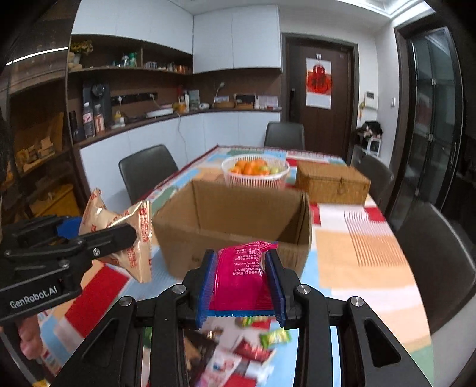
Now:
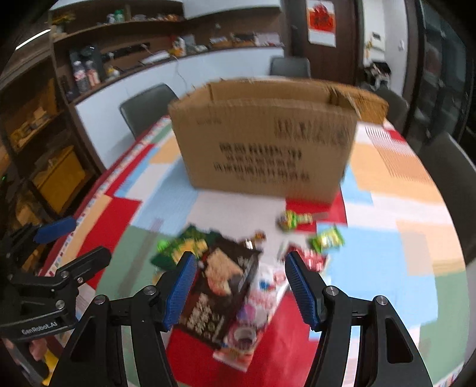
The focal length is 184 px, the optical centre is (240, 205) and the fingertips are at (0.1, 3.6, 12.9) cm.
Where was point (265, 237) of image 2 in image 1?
[223, 331]
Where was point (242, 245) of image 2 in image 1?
[204, 335]
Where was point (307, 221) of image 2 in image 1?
[261, 320]
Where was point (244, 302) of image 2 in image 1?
[200, 377]
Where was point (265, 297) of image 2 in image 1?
[216, 375]
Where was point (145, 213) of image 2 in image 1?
[131, 289]
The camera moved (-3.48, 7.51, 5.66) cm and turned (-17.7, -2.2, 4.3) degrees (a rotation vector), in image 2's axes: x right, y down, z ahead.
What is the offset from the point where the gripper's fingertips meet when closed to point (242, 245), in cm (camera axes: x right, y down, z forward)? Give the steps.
Match in image 1: (204, 335)
Lens distortion: too large to triangulate
Estimated depth ~ 20.7 cm
Right of the camera = (x - centre x) * depth / focal length = (242 - 240) * 20.7 / 184 = 0.2 cm
Down from the camera = (y - centre y) * depth / focal length = (245 - 205) * 20.7 / 184 = 4.5 cm
Offset = (right, down, depth) - fingertips = (0.2, 4.5, 20.7) - (0.1, 3.6, 12.9) = (0.1, 0.9, 7.8) cm
Between the fingers? no
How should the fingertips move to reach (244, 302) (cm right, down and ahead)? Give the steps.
Match in image 1: (200, 377)
Lens distortion: too large to triangulate
Estimated depth ~ 17.0 cm
Right of the camera ~ 0.4 cm
Down from the camera ~ 10.1 cm
Offset = (right, down, depth) - fingertips = (0.4, 10.1, 17.0) - (0.1, 3.6, 12.9) = (0.3, 6.5, 4.1) cm
Between the fingers? no
